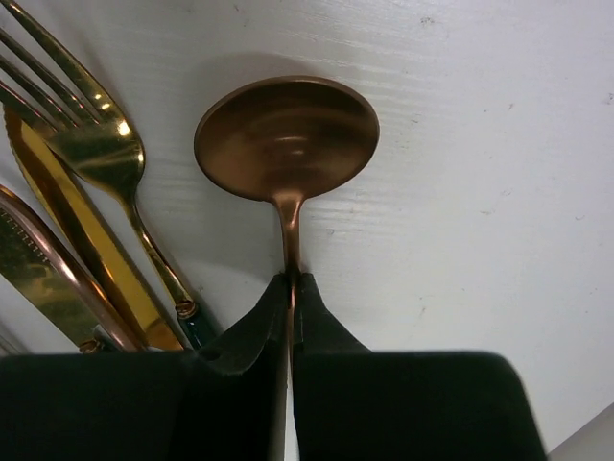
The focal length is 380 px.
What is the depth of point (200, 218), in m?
0.13
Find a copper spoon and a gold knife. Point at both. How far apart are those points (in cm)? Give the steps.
Copper spoon: pixel (286, 139), depth ≈ 10.8 cm
Gold knife: pixel (72, 240), depth ≈ 12.2 cm
Gap across the image ≈ 7.6 cm
Depth gap = 12.2 − 10.8 = 1.4 cm
Total distance = √(gap across the image² + depth gap²) = √(7.6² + 1.4²) = 7.7 cm
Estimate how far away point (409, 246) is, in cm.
14.9
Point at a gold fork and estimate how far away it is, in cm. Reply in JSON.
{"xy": [96, 144], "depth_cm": 10.4}
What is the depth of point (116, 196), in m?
0.12
